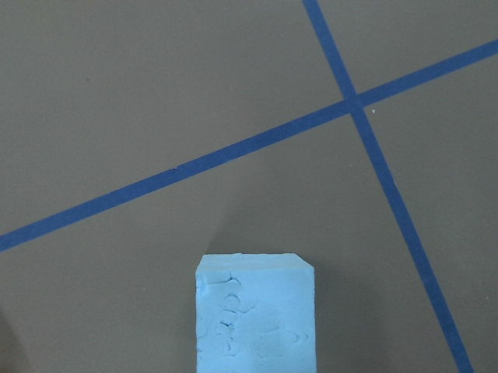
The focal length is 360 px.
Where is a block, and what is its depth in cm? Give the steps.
Pixel: (256, 315)
Edges: (196, 313), (314, 313)
Span in pixels = 314 − 196 = 118 px
Real span ≈ 5.9 cm
Depth = focal length × real span ÷ span in pixels = 360 × 5.9 ÷ 118 = 18.0 cm
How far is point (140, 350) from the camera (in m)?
0.236
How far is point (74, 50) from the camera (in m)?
0.243
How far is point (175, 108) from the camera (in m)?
0.245
